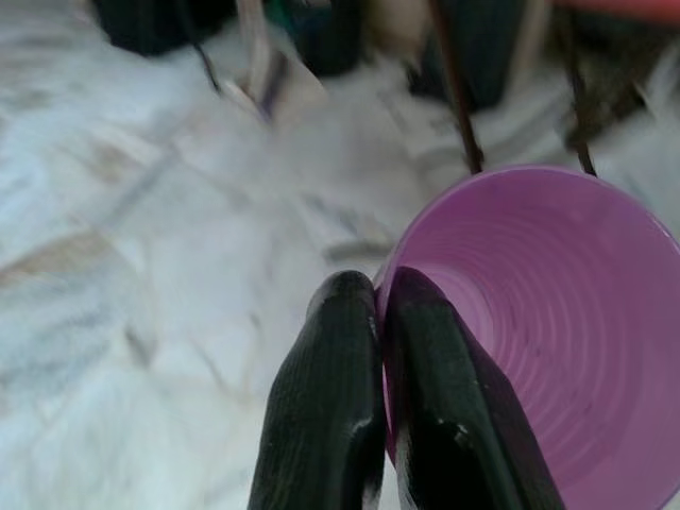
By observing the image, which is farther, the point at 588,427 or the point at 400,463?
the point at 588,427

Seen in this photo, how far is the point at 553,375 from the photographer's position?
12.3cm

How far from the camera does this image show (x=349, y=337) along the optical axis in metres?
0.064

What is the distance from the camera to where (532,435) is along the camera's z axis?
0.198 ft

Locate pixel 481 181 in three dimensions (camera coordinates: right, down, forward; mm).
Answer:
(28, -14, 86)

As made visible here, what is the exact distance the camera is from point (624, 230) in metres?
0.097

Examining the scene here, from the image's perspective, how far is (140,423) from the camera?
2.642 ft

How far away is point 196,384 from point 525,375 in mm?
826

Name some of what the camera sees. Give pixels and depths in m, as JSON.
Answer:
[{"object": "purple plastic bowl", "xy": [551, 318], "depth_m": 0.127}]

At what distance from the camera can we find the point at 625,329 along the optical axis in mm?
108

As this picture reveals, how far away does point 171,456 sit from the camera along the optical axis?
770 millimetres

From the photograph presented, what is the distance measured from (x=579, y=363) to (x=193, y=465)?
799 mm

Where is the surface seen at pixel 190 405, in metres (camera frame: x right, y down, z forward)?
(-0.291, 0.290, 0.823)

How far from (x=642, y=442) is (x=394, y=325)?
0.219ft

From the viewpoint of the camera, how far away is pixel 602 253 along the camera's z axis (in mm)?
106

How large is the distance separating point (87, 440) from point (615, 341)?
926 millimetres

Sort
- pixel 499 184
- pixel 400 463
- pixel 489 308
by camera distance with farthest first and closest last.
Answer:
pixel 489 308
pixel 499 184
pixel 400 463

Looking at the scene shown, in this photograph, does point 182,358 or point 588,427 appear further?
point 182,358
